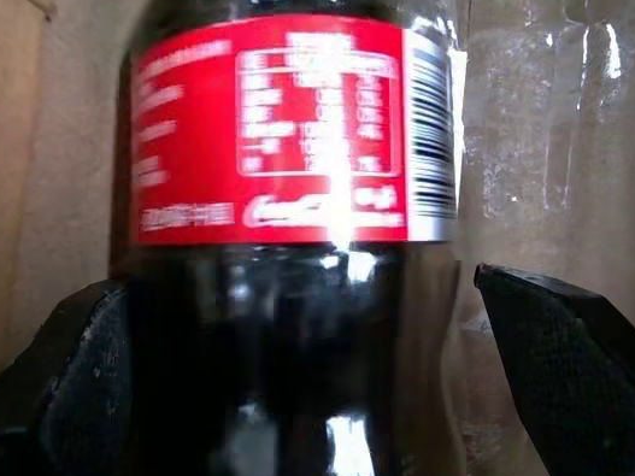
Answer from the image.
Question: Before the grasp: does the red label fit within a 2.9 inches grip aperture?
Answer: yep

